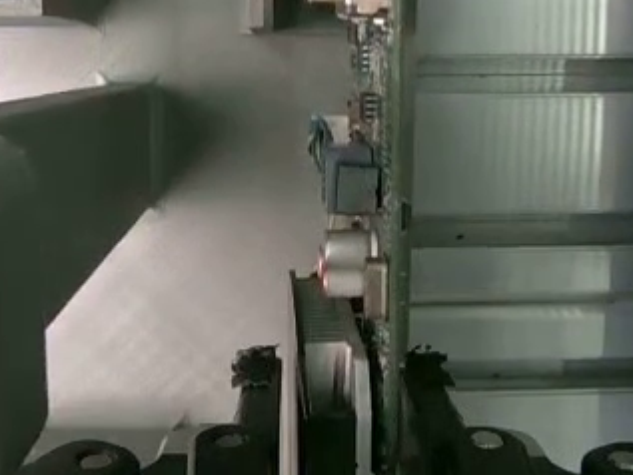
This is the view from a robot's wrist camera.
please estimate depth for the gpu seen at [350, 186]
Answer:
12.3 cm
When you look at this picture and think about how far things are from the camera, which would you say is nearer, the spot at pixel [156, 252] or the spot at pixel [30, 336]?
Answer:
the spot at pixel [30, 336]
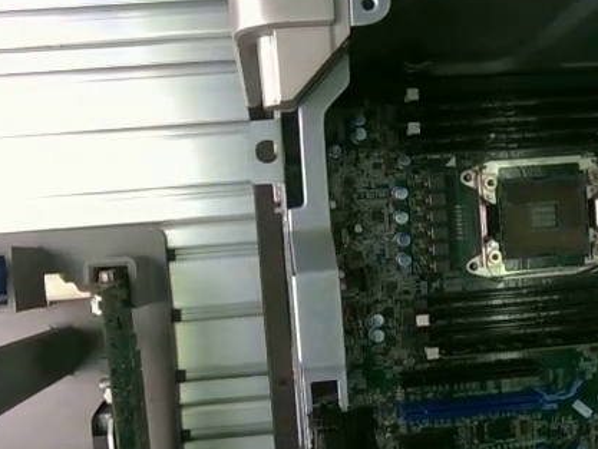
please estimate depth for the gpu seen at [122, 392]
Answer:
29.6 cm
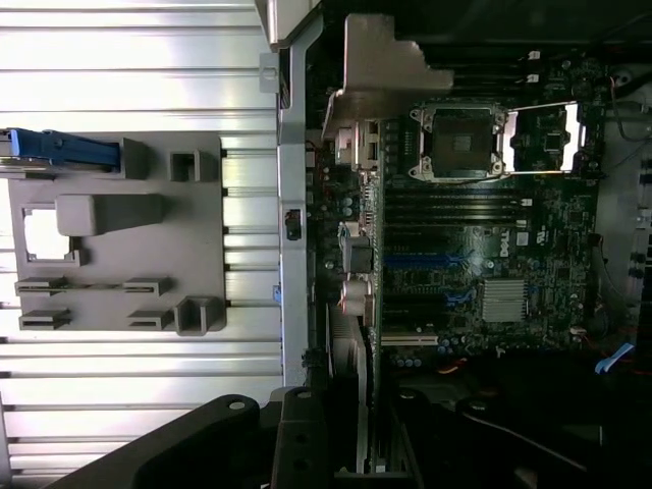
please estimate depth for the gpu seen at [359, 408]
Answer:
12.2 cm
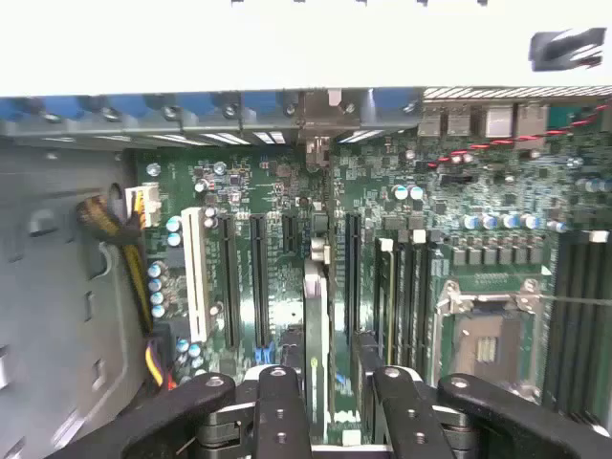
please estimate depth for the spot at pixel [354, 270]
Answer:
24.7 cm
